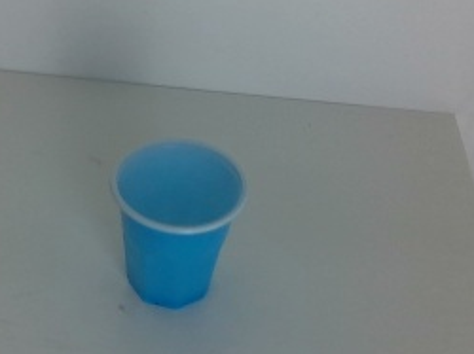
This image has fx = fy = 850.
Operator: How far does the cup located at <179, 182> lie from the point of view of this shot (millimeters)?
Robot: Approx. 465 millimeters.
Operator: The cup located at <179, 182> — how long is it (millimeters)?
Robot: Approx. 89 millimeters.
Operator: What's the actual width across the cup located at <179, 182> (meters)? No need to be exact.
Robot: Approx. 0.06 meters.
